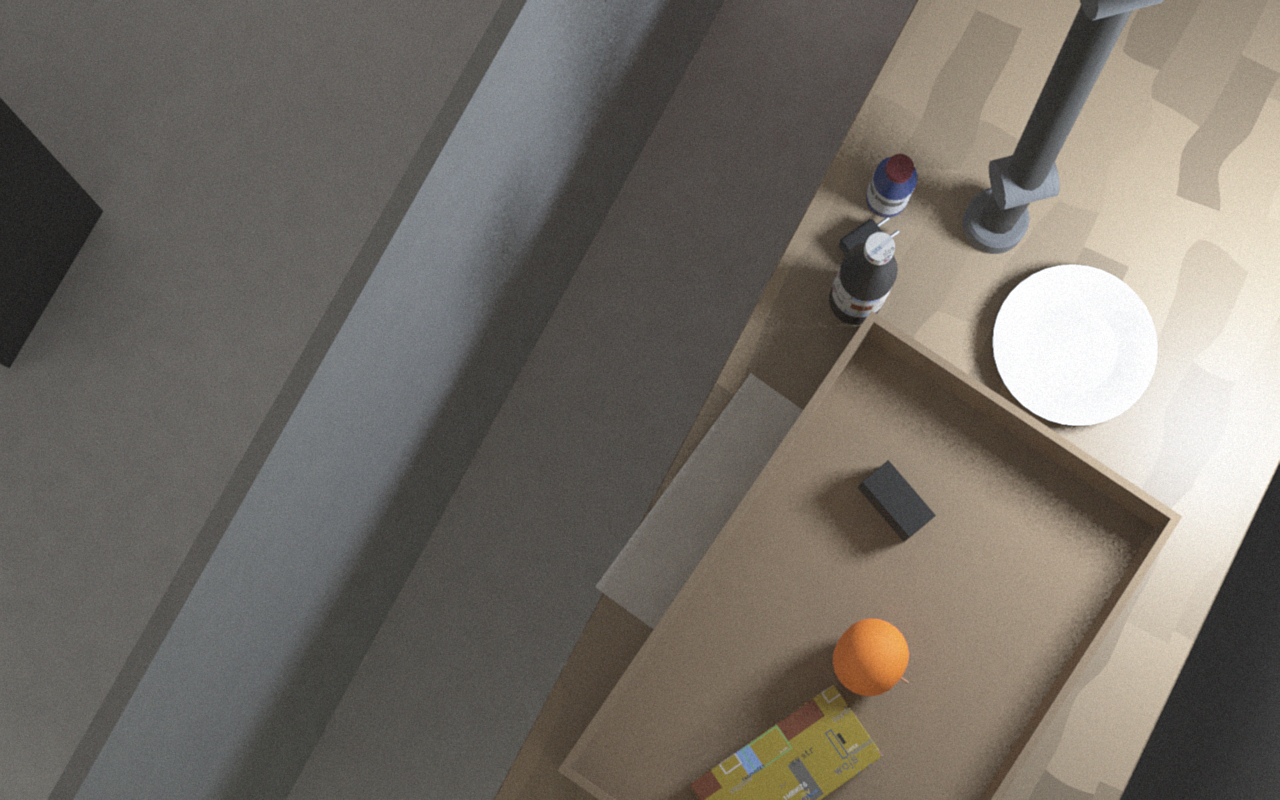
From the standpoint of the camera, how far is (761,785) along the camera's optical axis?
7.111ft

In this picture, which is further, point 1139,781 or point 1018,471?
point 1139,781

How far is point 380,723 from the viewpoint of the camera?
2918 millimetres

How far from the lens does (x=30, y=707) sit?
2918 mm

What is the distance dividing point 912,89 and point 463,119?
2.217 ft

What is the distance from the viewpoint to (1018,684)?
7.309 feet

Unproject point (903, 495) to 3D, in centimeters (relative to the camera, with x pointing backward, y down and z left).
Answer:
(-222.1, 10.4, -28.7)

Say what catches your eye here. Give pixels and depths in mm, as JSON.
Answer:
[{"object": "box", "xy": [896, 501], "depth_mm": 2219}]

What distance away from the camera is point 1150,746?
2754 millimetres

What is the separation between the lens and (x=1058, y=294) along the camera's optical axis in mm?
2303

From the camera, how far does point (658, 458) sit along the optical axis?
2992 mm

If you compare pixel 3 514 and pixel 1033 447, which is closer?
pixel 1033 447

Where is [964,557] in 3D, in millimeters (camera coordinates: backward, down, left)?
(-2253, 174, -358)

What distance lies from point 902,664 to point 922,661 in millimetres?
74

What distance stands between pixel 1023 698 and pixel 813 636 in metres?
0.238

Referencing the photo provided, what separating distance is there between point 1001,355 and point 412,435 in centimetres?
69.9

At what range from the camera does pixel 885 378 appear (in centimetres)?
229.0
